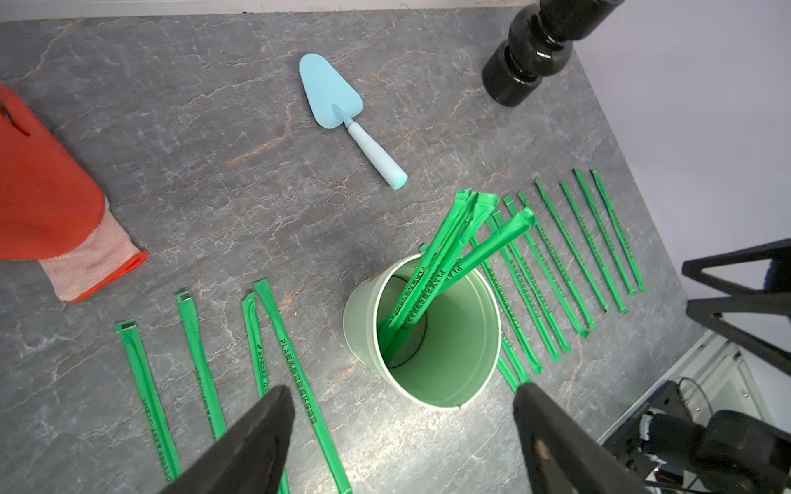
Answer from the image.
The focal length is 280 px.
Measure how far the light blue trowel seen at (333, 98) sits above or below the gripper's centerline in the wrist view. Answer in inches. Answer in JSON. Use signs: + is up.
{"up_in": 3.2}
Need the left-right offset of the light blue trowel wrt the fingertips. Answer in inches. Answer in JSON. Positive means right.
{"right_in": -3.5}
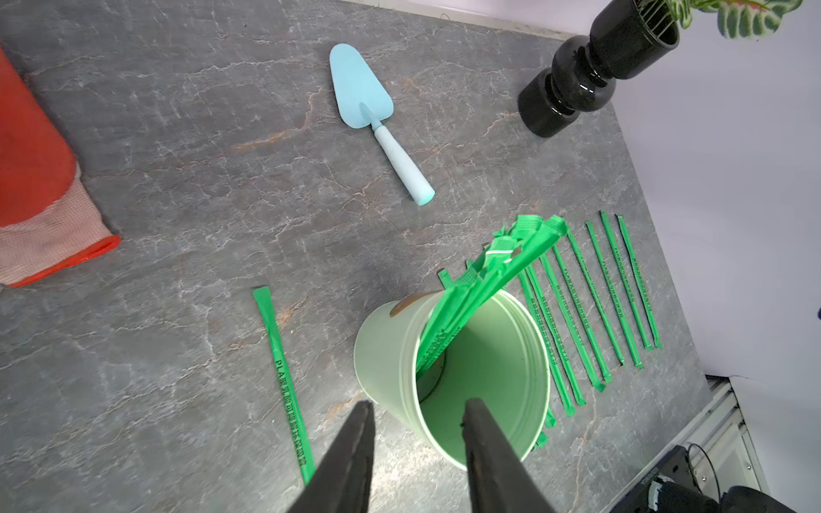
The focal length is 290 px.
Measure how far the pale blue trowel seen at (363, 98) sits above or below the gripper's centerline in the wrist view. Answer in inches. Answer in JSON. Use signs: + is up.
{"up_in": 3.4}
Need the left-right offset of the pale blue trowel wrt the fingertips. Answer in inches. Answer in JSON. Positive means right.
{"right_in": -2.4}
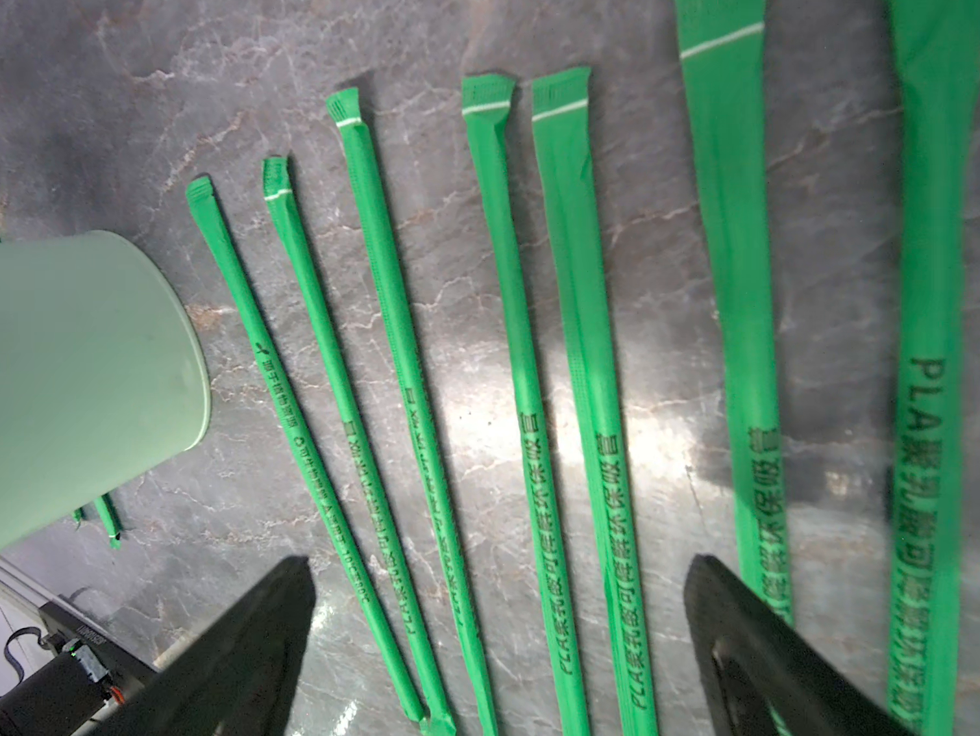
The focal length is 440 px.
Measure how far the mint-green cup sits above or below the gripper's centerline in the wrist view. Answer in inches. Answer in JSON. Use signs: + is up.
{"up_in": 0.3}
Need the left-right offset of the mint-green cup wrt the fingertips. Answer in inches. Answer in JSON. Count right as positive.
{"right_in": -6.1}
